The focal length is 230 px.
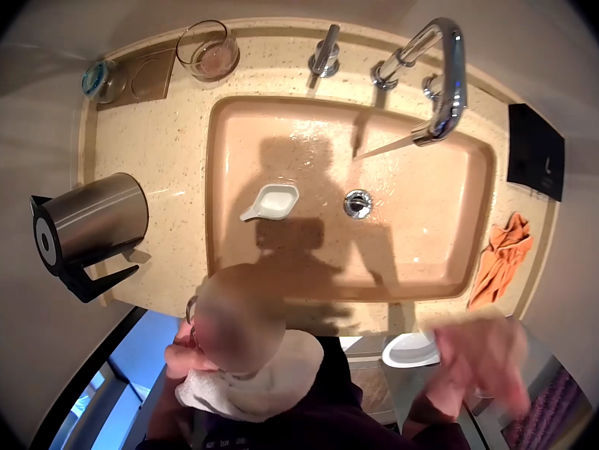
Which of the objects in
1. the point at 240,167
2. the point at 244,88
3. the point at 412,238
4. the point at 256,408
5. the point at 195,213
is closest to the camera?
the point at 256,408

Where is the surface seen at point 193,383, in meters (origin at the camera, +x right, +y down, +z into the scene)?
(-0.121, 0.181, 0.195)

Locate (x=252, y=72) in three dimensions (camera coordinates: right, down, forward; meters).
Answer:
(-0.075, -0.245, 0.306)

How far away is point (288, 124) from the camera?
0.433 m

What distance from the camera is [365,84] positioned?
310 millimetres

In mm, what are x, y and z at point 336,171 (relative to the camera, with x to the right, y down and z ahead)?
(76, -108, 456)

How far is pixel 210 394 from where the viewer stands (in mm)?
180

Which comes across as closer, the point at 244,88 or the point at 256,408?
the point at 256,408

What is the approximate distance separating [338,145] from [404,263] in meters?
0.320

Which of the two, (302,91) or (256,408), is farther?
(302,91)

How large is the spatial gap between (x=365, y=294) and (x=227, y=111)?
0.483m

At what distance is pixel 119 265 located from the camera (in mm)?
389

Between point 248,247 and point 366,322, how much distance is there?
296mm

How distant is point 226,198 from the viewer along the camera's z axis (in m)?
0.468

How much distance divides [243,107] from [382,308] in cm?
49.2

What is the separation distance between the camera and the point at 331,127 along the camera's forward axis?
16.99 inches

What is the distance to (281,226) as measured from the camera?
1.599 ft

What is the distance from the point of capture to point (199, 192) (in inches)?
14.17

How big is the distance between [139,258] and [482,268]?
757mm

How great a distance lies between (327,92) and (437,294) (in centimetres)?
51.0

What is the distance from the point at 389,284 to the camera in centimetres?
51.0

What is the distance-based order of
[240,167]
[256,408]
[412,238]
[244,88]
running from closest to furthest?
[256,408], [244,88], [240,167], [412,238]

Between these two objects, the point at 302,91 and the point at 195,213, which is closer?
the point at 302,91
